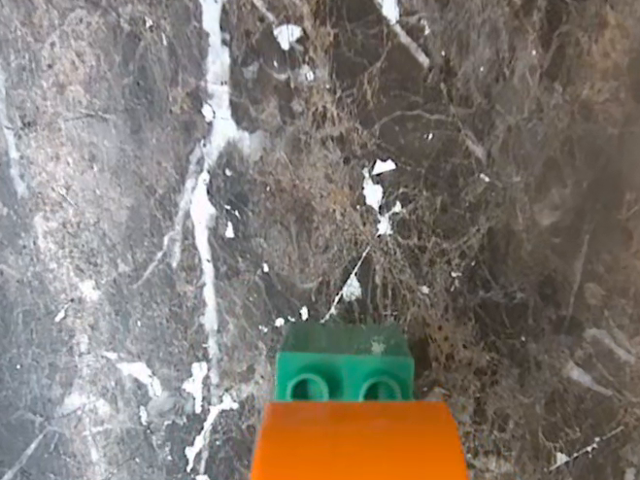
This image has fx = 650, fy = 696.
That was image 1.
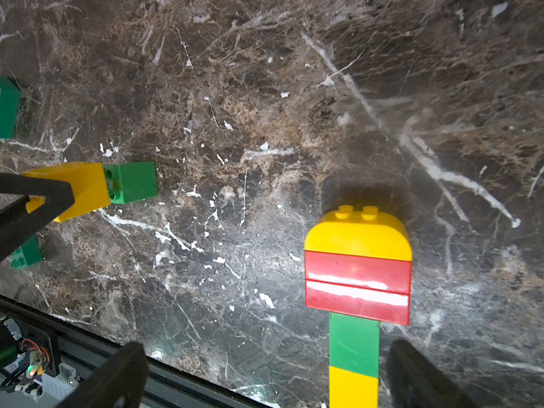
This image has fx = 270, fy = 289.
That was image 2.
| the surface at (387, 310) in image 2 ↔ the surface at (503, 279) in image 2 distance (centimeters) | 7.4 |
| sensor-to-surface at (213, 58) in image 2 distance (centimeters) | 21.4 |
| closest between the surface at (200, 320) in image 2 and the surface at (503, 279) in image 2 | surface at (503, 279) in image 2 |
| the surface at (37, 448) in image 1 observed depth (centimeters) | 26.8 |
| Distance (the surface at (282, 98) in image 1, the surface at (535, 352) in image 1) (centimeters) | 13.7 |
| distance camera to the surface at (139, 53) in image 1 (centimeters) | 25.7 |
